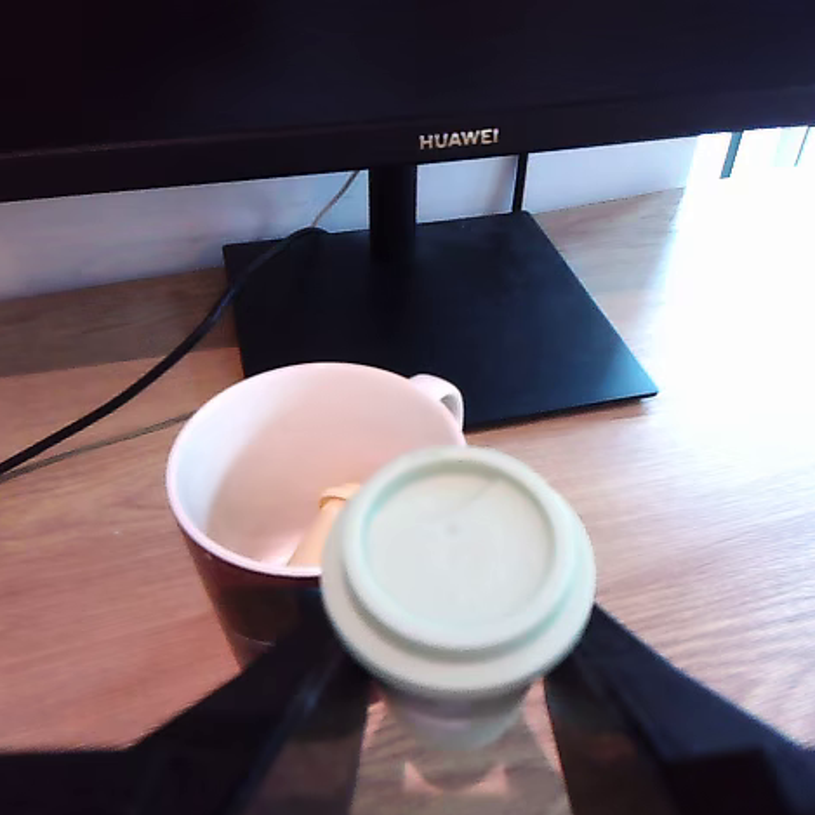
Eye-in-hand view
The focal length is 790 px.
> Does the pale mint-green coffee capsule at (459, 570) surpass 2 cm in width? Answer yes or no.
Yes
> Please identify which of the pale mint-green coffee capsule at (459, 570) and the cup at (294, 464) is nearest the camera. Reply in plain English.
The pale mint-green coffee capsule is nearer the lens.
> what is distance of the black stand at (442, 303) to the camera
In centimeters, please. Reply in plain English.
The black stand at (442, 303) sits about 41 cm away.
